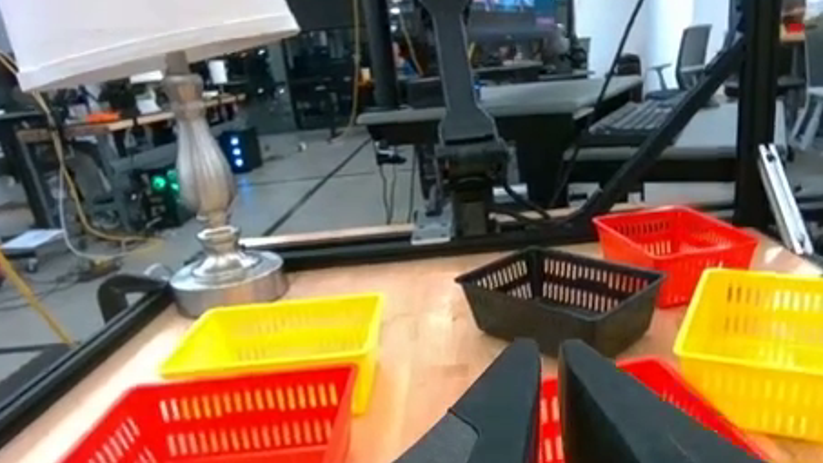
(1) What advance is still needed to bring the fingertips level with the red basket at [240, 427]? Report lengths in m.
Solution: 0.228
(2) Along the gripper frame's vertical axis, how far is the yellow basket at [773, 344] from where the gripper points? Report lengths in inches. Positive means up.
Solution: -6.2
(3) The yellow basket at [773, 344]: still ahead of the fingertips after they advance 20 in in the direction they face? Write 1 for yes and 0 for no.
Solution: 0
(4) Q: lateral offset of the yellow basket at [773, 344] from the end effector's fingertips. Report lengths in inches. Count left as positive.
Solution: -8.3
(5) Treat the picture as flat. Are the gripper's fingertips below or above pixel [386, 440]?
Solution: above
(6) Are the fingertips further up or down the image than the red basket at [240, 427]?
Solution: up
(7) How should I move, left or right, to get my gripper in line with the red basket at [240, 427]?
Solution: left
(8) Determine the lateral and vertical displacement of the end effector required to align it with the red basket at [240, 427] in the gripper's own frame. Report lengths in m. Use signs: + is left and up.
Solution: [0.174, -0.173]
